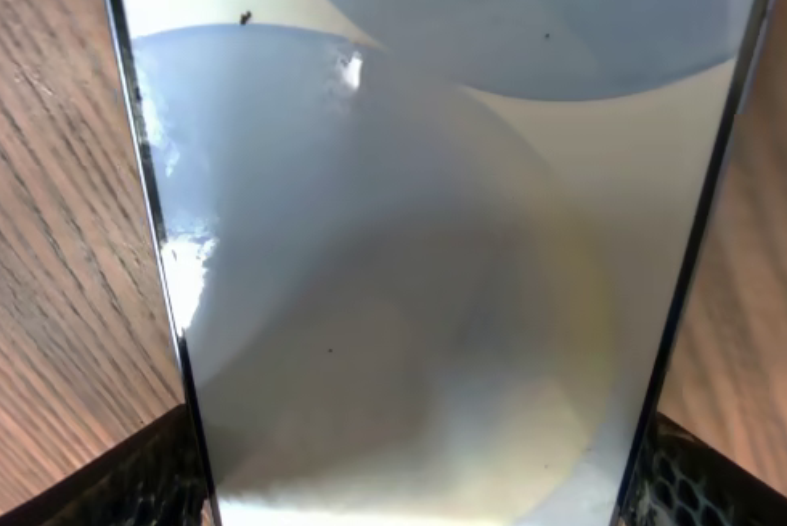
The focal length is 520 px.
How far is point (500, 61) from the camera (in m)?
0.063
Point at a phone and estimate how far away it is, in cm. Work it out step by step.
Pixel: (431, 129)
Edges: (156, 249), (697, 249)
Apparent size = 697 - 156 = 541 px
True size ≈ 7.6 cm
Depth = focal length * true size / apparent size = 520 * 7.6 / 541 = 7.3 cm
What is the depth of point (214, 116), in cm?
6.6
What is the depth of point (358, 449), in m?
0.086
